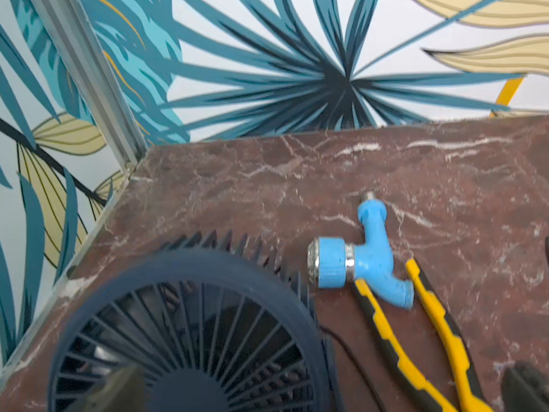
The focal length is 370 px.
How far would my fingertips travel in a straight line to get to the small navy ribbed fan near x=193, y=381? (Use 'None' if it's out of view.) 4.1 inches
